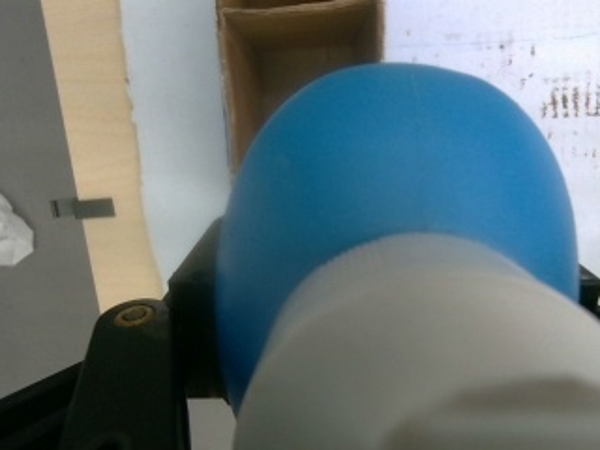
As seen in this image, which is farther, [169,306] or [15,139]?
[15,139]

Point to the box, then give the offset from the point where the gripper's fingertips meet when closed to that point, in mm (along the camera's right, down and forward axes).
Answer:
(297, 72), offset (-19, -158, 290)

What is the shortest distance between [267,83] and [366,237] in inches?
14.36

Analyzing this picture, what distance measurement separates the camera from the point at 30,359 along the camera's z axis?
1.307m

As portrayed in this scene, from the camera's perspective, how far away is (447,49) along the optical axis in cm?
39.3

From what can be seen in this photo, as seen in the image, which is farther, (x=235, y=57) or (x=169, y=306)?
(x=235, y=57)

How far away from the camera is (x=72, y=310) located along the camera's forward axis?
1.265 meters

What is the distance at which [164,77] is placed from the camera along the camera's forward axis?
0.424m

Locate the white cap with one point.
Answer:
(450, 345)

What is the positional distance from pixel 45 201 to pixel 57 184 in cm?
6.0

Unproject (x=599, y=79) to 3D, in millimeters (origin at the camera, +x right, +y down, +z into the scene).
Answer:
(303, -147, 391)

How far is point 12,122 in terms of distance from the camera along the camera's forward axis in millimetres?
1156

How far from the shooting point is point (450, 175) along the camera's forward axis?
0.248 ft

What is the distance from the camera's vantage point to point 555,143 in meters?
0.408

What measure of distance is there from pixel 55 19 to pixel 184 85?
146 millimetres

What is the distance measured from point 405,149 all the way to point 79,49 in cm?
46.4

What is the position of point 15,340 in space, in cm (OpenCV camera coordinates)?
(-87.0, 35.4, 129.6)

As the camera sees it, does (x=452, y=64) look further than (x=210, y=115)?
No

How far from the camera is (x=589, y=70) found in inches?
15.36
